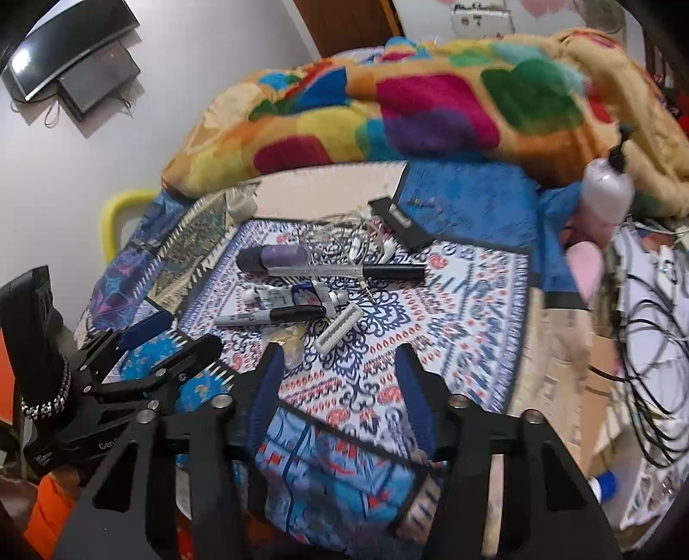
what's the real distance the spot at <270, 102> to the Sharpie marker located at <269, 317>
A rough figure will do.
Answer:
Around 56cm.
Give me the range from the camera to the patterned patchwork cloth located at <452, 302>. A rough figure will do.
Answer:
Around 18cm.
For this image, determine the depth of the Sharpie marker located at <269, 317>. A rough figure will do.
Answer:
Around 21cm.
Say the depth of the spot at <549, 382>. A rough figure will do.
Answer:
Around 16cm.
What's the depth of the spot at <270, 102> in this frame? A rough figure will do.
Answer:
Around 51cm.
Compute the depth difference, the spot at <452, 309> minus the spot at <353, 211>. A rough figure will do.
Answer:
Around -9cm.
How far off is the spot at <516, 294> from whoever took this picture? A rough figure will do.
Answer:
Around 16cm.
